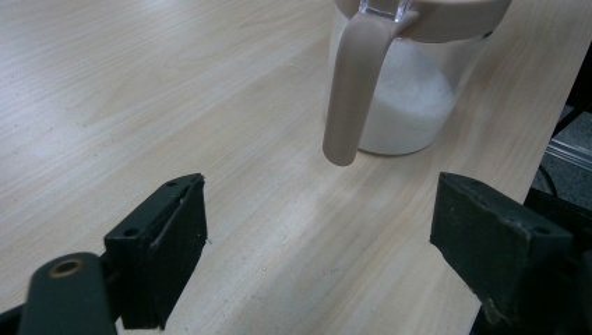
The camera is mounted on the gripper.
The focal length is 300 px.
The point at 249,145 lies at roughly 19.3 centimeters from the camera.
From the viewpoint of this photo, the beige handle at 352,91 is 12.1 centimeters away.
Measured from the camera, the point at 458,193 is 8.1 centimeters away.
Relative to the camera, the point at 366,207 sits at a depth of 16.6 centimeters.
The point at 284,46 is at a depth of 26.7 centimeters.
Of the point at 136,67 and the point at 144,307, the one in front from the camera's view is the point at 144,307.
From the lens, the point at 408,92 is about 15.3 centimeters away.
